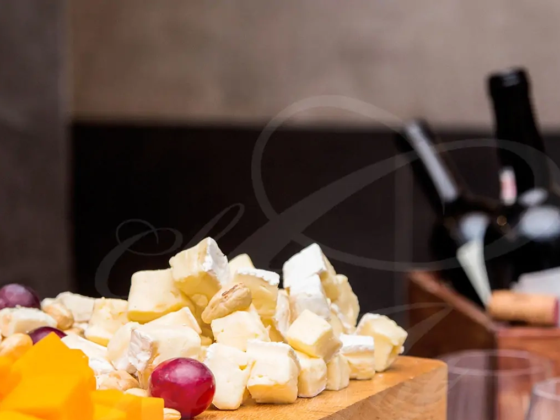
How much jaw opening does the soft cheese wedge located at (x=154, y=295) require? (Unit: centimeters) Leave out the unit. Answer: 2.3
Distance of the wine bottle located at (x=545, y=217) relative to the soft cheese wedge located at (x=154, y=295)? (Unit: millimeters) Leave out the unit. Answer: 486
